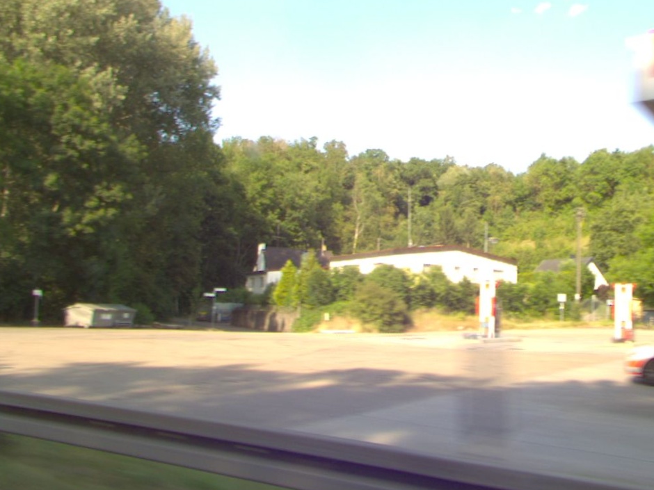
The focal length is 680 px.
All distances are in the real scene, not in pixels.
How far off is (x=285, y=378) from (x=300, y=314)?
138 feet

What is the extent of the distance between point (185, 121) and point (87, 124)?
23.0 m

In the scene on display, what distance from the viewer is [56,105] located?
43.4 m

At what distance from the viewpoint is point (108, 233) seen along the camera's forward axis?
45.2m

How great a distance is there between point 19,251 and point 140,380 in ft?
104

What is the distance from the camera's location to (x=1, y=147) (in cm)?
4066

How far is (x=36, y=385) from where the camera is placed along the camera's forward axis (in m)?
14.1

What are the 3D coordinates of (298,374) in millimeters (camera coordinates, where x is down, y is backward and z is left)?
(3028, -16743, 640)

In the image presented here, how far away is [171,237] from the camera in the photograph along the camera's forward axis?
6423 cm

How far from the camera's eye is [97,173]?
48.5m

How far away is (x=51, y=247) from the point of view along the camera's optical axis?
4357 cm

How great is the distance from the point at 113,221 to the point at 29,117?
775 cm

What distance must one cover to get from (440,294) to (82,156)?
1165 inches

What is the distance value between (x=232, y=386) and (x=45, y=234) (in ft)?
99.3

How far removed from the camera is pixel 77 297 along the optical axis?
48748mm

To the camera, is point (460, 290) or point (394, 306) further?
point (460, 290)

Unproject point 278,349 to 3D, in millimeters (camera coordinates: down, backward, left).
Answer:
(3635, -25059, 1696)

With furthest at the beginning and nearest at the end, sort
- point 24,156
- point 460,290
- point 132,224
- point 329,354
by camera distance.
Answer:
point 460,290 → point 132,224 → point 24,156 → point 329,354

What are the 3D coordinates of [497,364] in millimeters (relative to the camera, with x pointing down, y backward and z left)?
(3570, -20584, -5298)

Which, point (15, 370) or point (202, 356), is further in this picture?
point (202, 356)

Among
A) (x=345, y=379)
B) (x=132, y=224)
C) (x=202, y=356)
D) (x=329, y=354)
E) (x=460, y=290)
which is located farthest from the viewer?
(x=460, y=290)

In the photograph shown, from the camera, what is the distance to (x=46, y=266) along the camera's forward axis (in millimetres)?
42478
